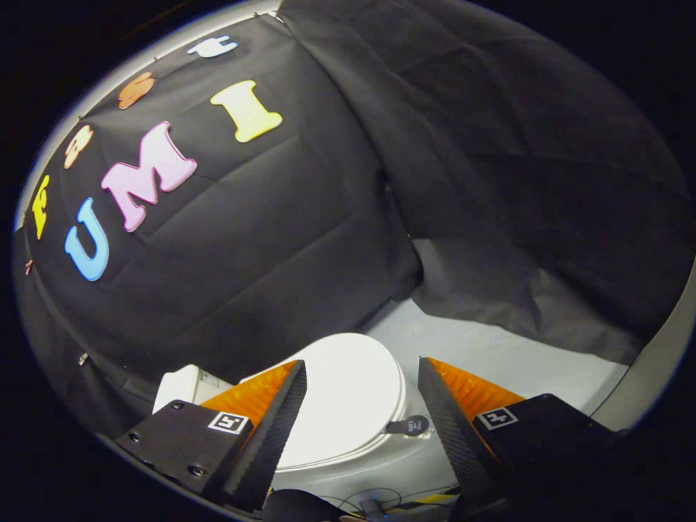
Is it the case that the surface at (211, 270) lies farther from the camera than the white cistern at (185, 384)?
yes

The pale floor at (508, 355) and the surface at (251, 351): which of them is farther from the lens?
the surface at (251, 351)

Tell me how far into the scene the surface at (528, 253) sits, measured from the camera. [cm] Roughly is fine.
approx. 57 cm

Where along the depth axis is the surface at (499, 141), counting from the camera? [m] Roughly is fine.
approx. 0.42 m

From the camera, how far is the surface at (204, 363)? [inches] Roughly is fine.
approx. 32 in

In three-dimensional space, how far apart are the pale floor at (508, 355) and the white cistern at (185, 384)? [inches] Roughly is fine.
approx. 38 in

